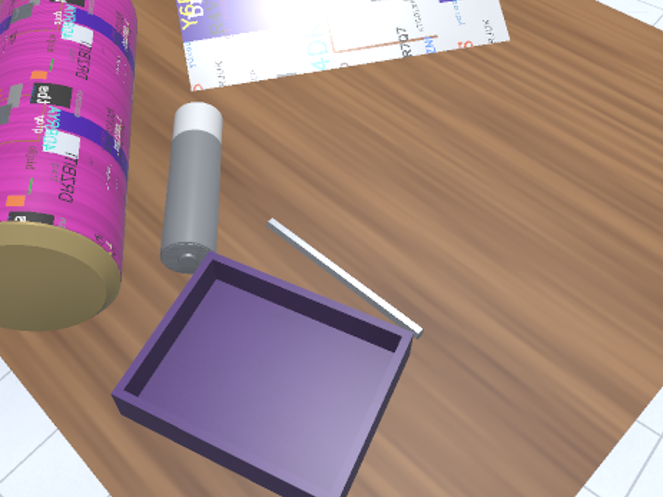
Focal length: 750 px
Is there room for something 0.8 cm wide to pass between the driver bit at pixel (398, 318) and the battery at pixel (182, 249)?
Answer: yes
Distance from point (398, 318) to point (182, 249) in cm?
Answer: 7.1 cm
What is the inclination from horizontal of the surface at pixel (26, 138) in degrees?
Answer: 7 deg
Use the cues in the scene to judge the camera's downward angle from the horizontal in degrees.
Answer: 54 deg
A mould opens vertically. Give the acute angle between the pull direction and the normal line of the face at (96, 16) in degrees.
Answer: 41 deg
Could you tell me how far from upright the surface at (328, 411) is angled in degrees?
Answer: 90 deg
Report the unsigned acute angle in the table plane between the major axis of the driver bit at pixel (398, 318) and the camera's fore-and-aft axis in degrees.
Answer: 49 deg
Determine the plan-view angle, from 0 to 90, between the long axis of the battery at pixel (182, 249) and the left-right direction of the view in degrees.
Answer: 87 deg
